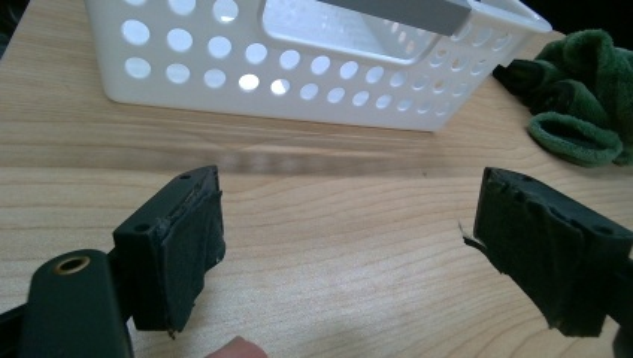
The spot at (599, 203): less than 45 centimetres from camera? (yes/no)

Yes.

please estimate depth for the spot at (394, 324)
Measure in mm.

123

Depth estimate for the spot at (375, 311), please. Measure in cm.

12.4

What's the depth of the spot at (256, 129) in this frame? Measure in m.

0.167

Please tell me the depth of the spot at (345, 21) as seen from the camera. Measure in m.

0.289

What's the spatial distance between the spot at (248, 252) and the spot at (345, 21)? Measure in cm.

24.3

